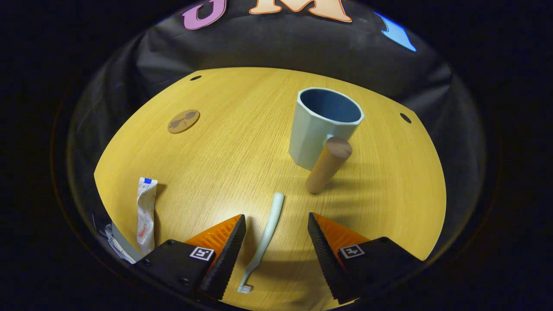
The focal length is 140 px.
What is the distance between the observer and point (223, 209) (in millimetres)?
155

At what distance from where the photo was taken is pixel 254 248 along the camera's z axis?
12.9cm

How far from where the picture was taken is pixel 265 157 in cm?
20.3

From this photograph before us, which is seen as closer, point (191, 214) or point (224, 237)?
point (224, 237)

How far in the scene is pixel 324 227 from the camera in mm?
107

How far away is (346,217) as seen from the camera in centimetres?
15.2

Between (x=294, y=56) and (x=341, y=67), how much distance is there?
0.186 meters

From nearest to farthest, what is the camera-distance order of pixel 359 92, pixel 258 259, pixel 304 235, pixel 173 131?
1. pixel 258 259
2. pixel 304 235
3. pixel 173 131
4. pixel 359 92

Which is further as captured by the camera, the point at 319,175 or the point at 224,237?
the point at 319,175

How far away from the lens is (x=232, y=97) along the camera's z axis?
30.3cm

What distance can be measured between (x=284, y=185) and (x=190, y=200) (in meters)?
0.135

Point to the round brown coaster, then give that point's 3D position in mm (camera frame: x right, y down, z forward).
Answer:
(184, 121), at (-204, -94, 245)

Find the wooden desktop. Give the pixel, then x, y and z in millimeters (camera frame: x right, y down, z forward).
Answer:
[224, 142], at (-86, -31, 217)

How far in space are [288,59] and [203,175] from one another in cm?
53.6

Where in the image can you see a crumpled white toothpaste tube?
(145, 213)

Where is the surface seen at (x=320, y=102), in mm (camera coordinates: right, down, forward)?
(58, -85, 164)

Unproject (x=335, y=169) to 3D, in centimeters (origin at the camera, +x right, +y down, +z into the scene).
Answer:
(4.8, 1.0, 10.6)

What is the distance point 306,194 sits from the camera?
0.171m

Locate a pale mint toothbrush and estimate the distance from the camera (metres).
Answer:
(264,240), 0.132 metres

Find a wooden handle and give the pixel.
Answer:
(327, 165)

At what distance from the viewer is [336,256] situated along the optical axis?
0.202 ft

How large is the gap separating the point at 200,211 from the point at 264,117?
0.706 ft

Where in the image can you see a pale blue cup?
(319, 127)
